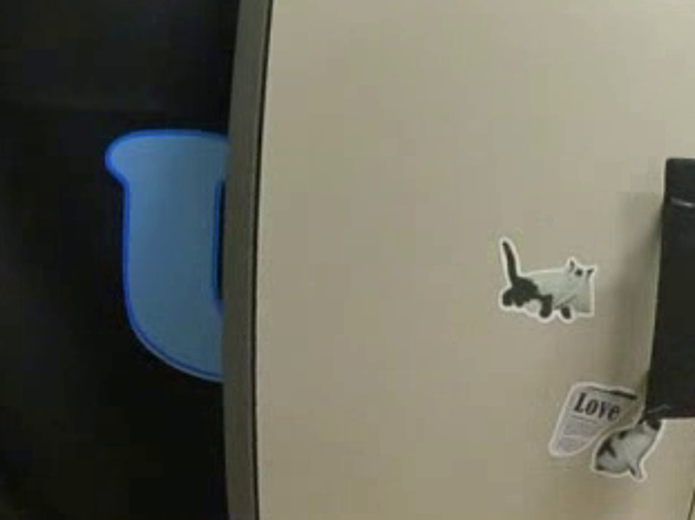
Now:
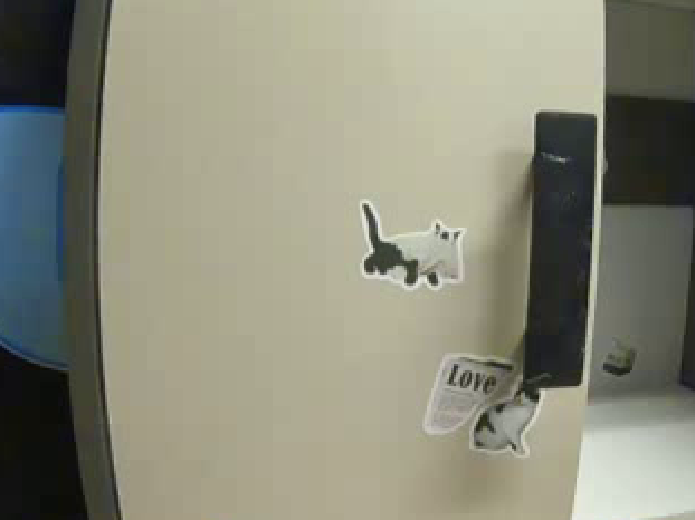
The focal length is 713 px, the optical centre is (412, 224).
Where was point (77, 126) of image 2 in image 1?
[238, 152]
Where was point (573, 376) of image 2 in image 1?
[692, 407]
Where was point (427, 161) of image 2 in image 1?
[562, 202]
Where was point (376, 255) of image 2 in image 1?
[513, 289]
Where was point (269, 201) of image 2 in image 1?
[414, 236]
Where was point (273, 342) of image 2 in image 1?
[412, 365]
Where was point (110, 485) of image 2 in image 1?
[252, 491]
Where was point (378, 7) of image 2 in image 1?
[517, 55]
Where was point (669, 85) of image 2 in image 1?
out of view
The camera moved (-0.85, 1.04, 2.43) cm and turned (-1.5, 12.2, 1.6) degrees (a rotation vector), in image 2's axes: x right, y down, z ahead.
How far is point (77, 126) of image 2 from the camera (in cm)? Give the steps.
Same point in image 1: (238, 152)
Lens distortion: too large to triangulate
Estimated depth ≈ 30.2 cm
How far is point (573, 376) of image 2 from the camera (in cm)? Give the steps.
Same point in image 1: (692, 407)
Lens distortion: too large to triangulate
Estimated depth ≈ 32.4 cm
